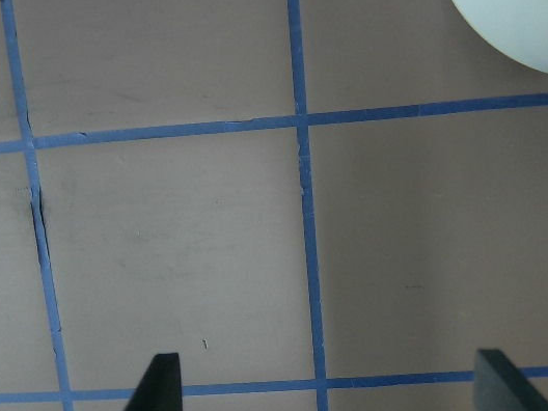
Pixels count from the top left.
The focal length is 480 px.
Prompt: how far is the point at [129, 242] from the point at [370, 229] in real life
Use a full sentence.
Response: As the crow flies, the point at [370, 229] to the point at [129, 242] is 21.2 centimeters.

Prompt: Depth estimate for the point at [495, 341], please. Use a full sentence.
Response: As far as I can tell, the point at [495, 341] is 42.1 centimeters from the camera.

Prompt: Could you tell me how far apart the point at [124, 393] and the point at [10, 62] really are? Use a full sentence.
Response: distance from the point at [124, 393] to the point at [10, 62] is roughly 31.4 centimeters

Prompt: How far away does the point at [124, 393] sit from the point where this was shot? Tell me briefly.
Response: The point at [124, 393] sits 46.0 centimeters from the camera.

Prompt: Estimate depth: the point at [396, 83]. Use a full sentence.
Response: The distance between the lens and the point at [396, 83] is 38.9 centimeters.

